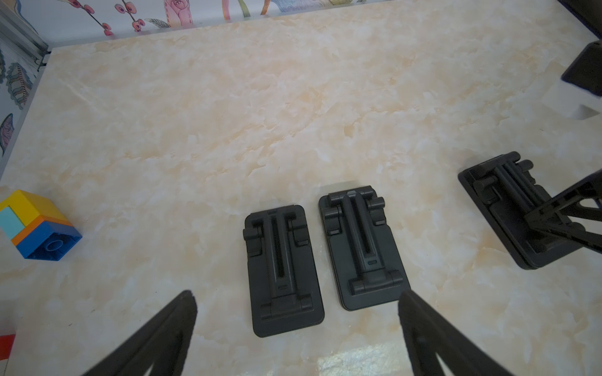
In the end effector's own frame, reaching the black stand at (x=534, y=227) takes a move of 234 mm to the right, 43 mm down and 105 mm forward.
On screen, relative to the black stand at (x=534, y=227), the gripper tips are lower.
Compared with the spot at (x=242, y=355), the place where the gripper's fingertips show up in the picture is higher.
